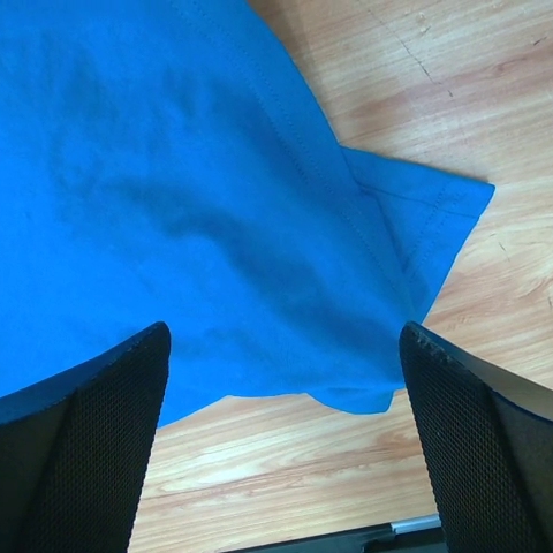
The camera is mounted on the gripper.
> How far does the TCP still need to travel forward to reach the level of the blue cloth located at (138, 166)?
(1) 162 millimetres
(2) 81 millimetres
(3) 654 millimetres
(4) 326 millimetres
2
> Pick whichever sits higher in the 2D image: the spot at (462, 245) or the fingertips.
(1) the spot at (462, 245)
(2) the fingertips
1
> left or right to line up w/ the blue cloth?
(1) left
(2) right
1
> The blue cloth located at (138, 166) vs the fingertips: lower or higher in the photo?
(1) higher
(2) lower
1
